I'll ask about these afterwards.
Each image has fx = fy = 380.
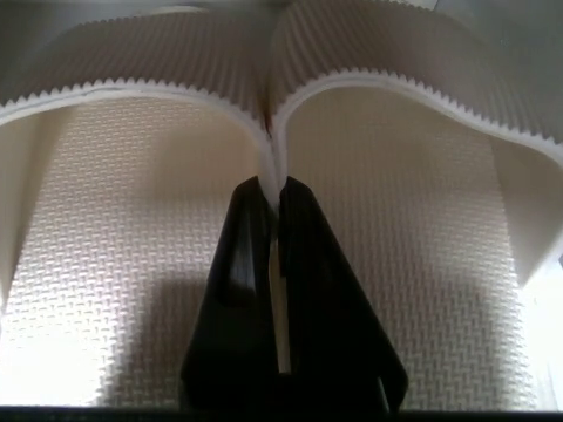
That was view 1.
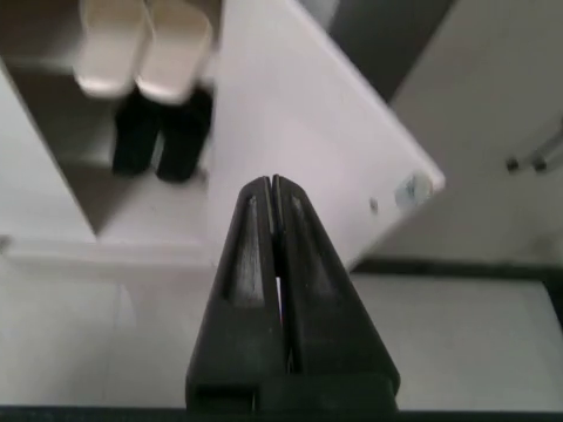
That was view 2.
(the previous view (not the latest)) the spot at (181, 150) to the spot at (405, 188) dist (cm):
12
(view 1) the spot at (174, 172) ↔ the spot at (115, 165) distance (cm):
3
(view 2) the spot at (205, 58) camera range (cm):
51
